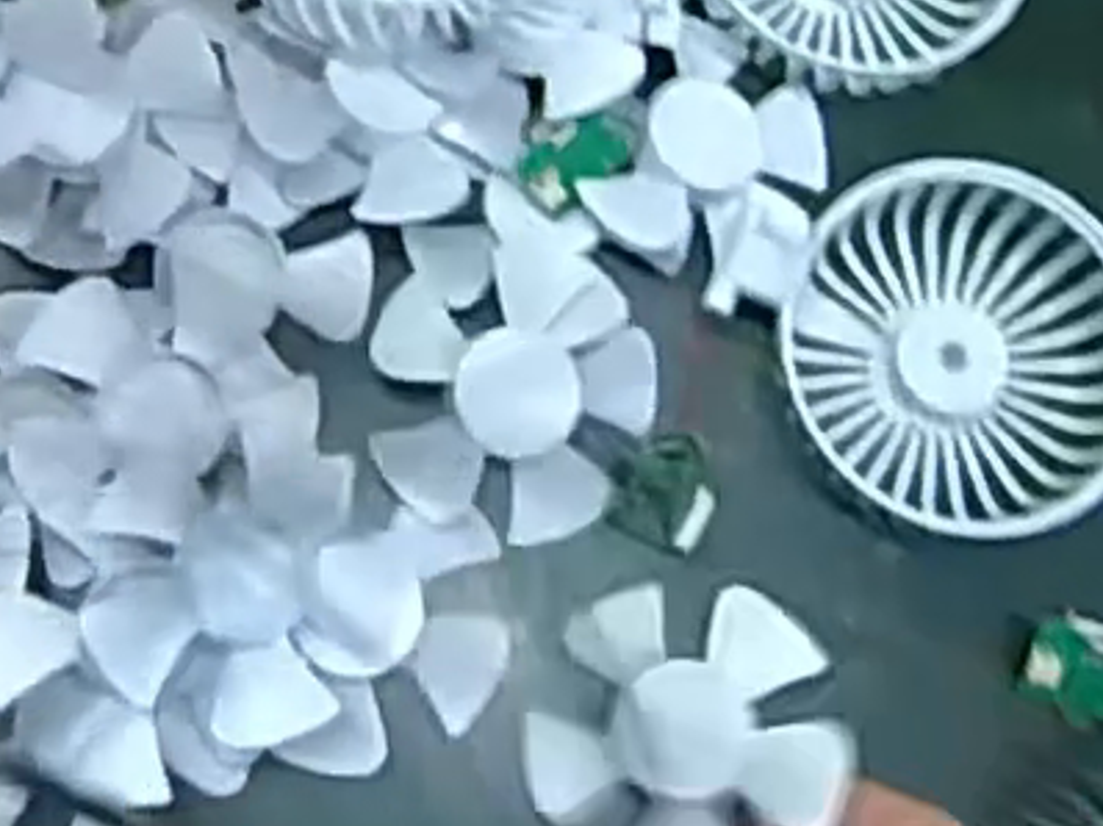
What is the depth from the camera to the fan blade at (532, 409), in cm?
42.1
